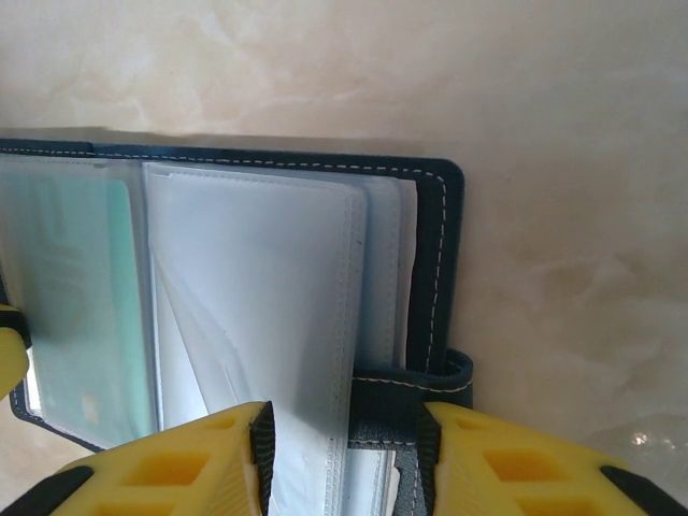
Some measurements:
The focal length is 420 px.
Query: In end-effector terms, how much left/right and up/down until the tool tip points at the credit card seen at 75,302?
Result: left by 8.3 centimeters / up by 0.5 centimeters
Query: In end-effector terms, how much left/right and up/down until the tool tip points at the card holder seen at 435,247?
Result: right by 1.8 centimeters / up by 3.7 centimeters
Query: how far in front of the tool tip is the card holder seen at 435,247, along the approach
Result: approx. 1.2 centimeters
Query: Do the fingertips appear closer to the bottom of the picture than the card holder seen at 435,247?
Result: yes
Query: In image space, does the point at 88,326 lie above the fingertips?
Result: yes
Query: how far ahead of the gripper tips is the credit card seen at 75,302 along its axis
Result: approx. 4.2 centimeters
